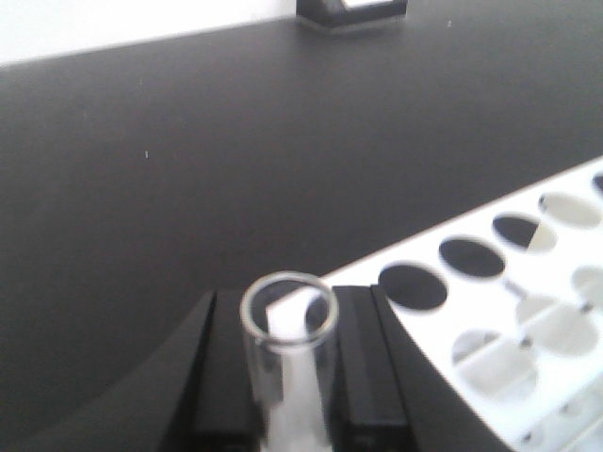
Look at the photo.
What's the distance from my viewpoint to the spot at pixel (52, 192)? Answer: Roughly 36.6 cm.
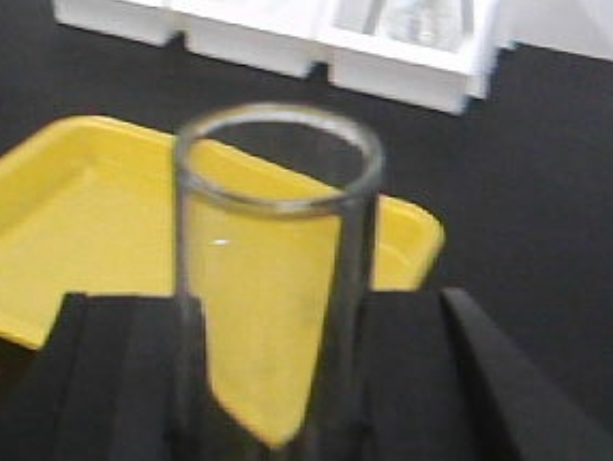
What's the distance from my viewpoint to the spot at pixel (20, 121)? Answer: Roughly 93.5 cm.
